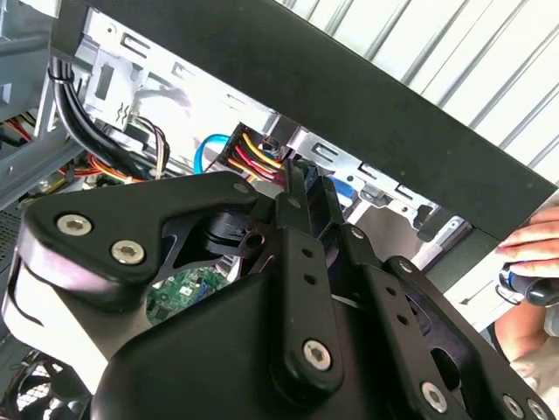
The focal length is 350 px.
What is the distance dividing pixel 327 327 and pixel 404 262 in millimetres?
63

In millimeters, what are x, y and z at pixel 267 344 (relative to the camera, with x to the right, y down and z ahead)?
(-2, 28, 70)

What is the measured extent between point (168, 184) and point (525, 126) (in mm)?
353

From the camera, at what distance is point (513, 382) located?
84mm

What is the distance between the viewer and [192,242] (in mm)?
107

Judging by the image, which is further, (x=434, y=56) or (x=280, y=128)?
(x=434, y=56)

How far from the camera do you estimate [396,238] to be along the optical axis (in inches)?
9.35

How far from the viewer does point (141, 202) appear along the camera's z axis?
85 mm

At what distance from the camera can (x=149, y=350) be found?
58 mm

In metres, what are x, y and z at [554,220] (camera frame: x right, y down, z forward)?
(0.276, 0.013, 0.342)

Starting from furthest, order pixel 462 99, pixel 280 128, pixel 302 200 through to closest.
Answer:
pixel 462 99
pixel 280 128
pixel 302 200

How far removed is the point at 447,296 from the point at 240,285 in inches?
16.46

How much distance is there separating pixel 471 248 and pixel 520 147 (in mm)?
220

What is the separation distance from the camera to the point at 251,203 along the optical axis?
0.11 m

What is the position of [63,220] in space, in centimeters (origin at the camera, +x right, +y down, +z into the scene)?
(-4.4, 0.2, 7.0)

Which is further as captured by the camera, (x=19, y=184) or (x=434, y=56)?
(x=434, y=56)

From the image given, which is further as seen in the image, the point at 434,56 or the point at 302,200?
the point at 434,56

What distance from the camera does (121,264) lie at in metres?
0.07

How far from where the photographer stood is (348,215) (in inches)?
7.64

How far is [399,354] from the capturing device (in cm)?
7.2

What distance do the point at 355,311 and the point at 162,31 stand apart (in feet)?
0.40

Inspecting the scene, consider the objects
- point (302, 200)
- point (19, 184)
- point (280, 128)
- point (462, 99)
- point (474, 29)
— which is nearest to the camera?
point (302, 200)

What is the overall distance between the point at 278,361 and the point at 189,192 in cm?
5.4
